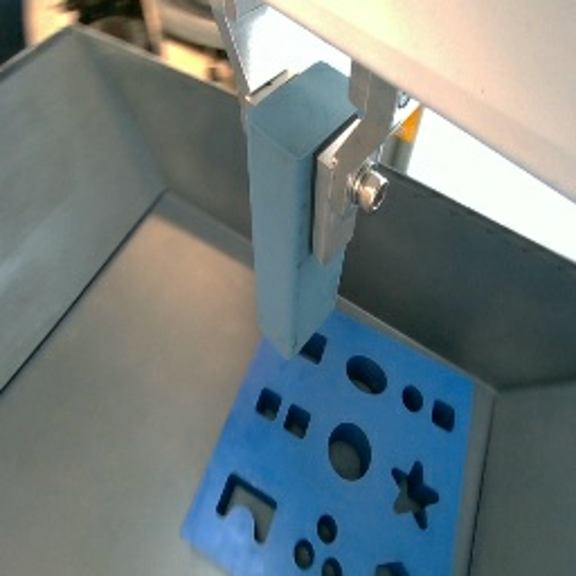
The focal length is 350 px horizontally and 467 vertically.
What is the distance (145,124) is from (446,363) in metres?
0.479

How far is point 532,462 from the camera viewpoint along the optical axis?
353 millimetres

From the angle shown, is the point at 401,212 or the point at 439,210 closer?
the point at 439,210

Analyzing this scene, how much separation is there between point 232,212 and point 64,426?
29.3 cm

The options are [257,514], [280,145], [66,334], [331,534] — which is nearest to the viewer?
[280,145]

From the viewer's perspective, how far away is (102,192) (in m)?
0.490

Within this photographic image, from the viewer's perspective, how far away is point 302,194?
12.2 cm

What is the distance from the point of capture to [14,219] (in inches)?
16.37

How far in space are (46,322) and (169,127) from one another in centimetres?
25.1

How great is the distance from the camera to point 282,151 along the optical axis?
0.114 meters

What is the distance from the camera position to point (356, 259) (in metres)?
0.450

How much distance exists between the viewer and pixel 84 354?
0.440 metres

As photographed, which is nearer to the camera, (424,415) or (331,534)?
(331,534)

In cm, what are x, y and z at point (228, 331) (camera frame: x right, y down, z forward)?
(-6.9, 4.3, 45.7)

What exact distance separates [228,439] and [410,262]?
0.827 feet

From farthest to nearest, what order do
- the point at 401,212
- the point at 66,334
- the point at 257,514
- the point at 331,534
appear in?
the point at 66,334 → the point at 401,212 → the point at 257,514 → the point at 331,534

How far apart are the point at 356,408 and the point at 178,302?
0.256m

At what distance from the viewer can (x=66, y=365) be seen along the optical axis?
17.06 inches

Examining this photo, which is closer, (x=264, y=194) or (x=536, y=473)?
(x=264, y=194)

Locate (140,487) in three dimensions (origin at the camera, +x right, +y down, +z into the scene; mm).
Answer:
(-152, 161, 376)

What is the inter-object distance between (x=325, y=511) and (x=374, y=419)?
0.282 feet

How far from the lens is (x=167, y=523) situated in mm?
361

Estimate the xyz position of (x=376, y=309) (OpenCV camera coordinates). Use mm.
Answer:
(127, 22, 467)
